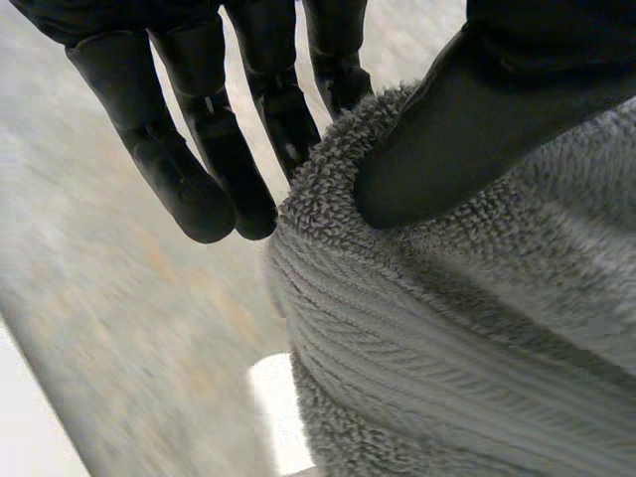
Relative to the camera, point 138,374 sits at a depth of 52 centimeters.
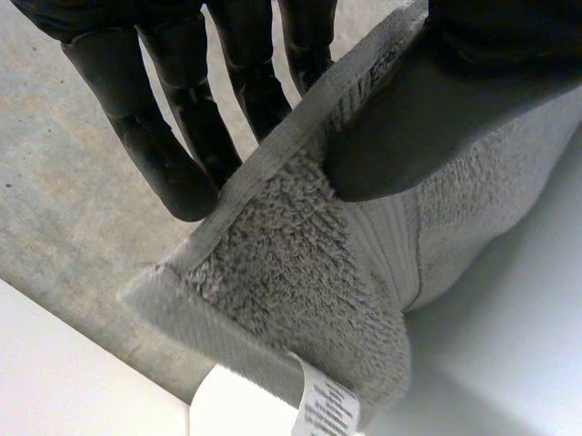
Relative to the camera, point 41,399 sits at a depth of 43 centimeters.
